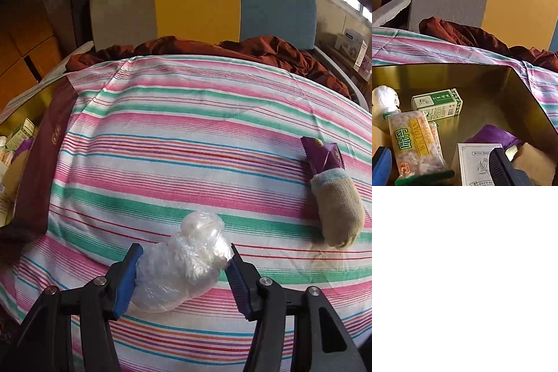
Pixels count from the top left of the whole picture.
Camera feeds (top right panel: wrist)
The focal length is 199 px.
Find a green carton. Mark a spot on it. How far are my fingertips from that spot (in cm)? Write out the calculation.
Where the fingertips would meet: pixel (438, 149), depth ≈ 13.1 cm
Green carton: pixel (437, 103), depth ≈ 28.9 cm
Ahead = object depth - fingertip depth = 28.9 - 13.1 = 15.8 cm
Right of the fingertips ≈ -0.2 cm
Down from the fingertips ≈ -2.6 cm
Total distance = √(ahead² + right² + down²) = √(15.8² + (-0.2)² + (-2.6)²) = 16.0 cm
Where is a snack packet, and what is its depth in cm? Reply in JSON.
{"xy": [416, 147], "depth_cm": 21.1}
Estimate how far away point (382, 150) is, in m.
0.108
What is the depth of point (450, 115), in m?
0.309
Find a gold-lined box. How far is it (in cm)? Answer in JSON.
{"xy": [527, 114], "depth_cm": 30.1}
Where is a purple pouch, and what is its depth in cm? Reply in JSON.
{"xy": [489, 135], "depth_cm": 25.3}
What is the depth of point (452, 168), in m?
0.218
